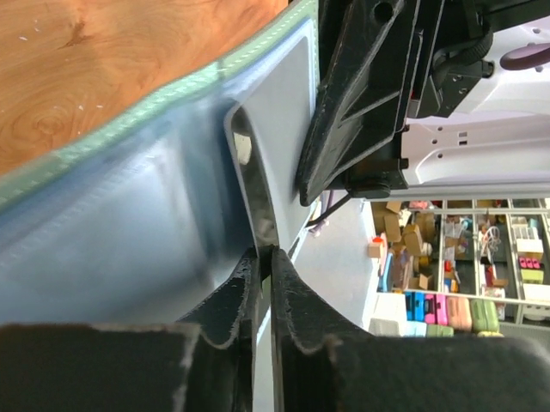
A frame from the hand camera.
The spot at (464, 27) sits 0.25 metres from the camera.
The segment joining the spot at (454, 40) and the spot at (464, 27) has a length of 0.01 metres.
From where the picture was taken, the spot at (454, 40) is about 0.25 metres away.
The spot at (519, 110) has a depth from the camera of 0.33 metres.
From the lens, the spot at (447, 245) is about 4.73 metres away.
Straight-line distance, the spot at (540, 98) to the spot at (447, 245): 4.87 metres.
